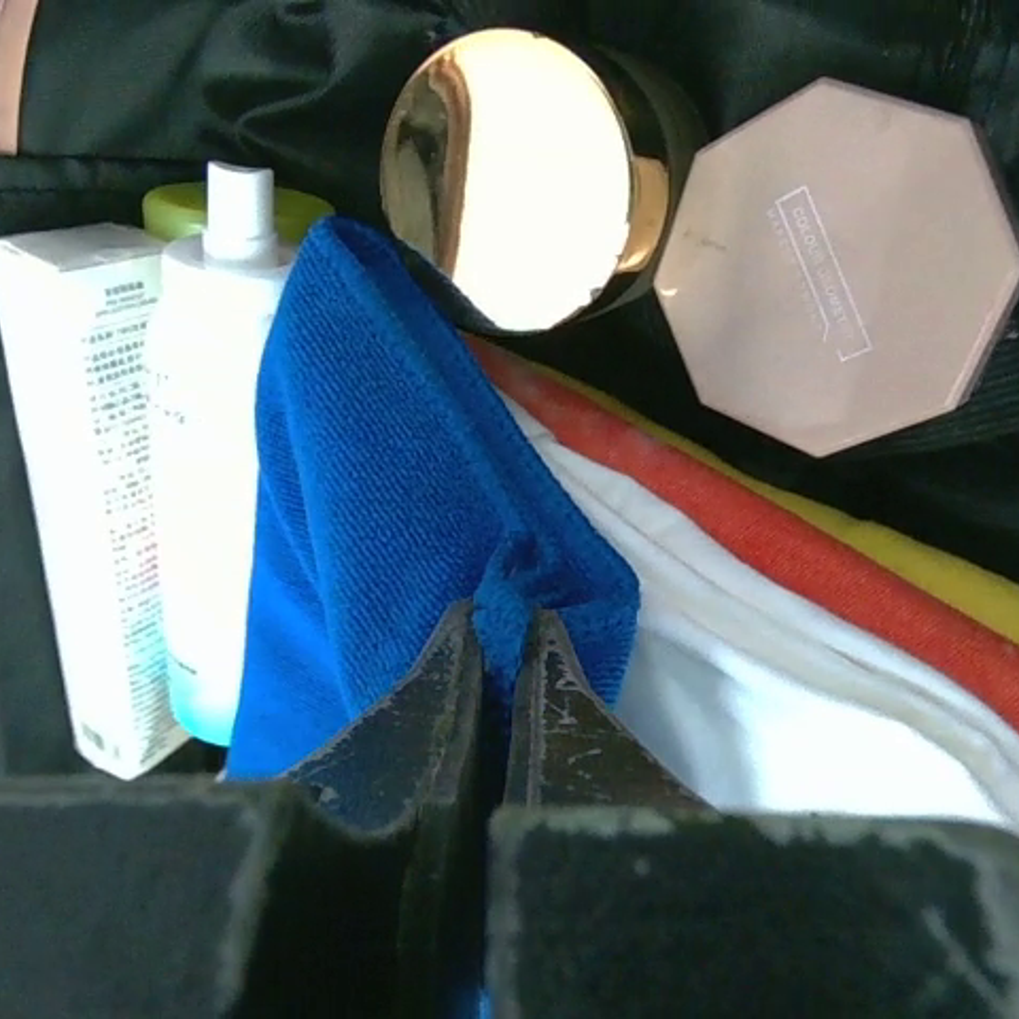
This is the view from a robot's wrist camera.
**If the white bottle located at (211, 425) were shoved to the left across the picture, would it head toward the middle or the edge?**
the edge

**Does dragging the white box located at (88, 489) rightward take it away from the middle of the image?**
no

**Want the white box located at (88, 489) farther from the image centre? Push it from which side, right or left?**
right

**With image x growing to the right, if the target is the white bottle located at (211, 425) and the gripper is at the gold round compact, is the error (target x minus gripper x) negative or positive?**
negative

